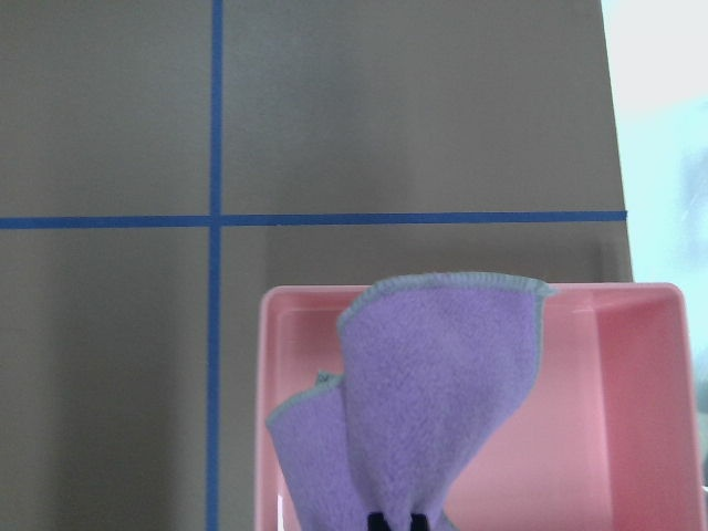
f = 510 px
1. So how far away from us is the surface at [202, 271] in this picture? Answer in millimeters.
About 450 mm
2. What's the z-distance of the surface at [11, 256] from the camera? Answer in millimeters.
About 430 mm
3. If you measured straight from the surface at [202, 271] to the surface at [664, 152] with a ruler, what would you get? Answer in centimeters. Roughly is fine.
About 48 cm
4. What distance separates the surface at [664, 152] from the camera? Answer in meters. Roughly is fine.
About 0.53 m
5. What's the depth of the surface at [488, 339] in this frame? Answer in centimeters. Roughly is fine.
About 19 cm
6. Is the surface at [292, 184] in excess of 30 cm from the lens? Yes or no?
Yes
